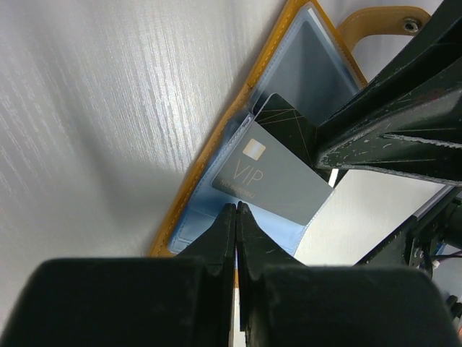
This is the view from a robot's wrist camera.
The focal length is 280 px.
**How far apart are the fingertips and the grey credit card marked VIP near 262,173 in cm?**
That's about 2.4 centimetres.

